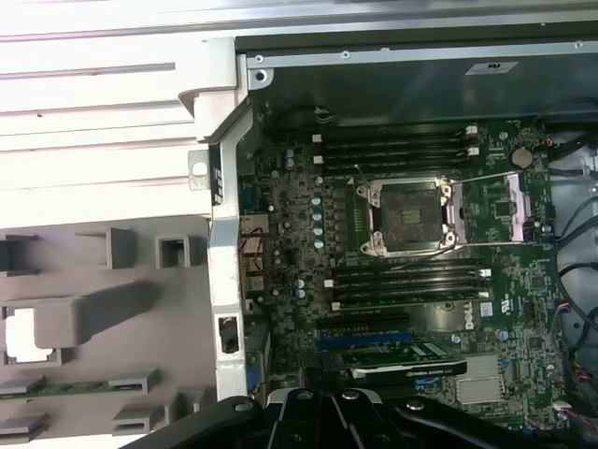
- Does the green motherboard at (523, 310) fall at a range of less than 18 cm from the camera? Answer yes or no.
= no
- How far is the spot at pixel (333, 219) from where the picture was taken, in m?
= 0.358
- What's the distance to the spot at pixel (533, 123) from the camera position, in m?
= 0.353
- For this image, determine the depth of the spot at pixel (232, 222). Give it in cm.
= 21.8
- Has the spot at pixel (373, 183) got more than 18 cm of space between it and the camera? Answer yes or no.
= yes
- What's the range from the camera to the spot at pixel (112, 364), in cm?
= 36.1
